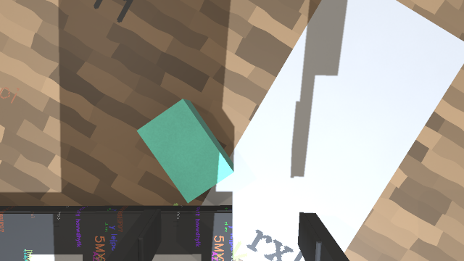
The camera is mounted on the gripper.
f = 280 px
1. With respect to the gripper, is the block located on the left or on the right? Reply in plain English.
Left, no doubt.
2. what sideways move puts the gripper in line with the point at [407, 198] (centimetres)? Reply in plain English.
Estimate: 10.0 cm right.
3. The block: how far in front of the fingers, along the direction the hand points (centimetres)? Reply in plain English.
Around 0.8 cm forward.
4. From the tips of the fingers, how far forward along the approach axis is the point at [401, 59] (centimetres)? Reply in plain English.
Estimated 3.2 cm.
5. What is the projected distance from the fingertips to the point at [407, 198] along the approach direction (centimetres)? Reply in plain English.
2.7 cm along the approach axis.
6. Is the arm lined up on the point at [196, 144], give or take 2 cm? Write 1 for yes and 0 for no.
0
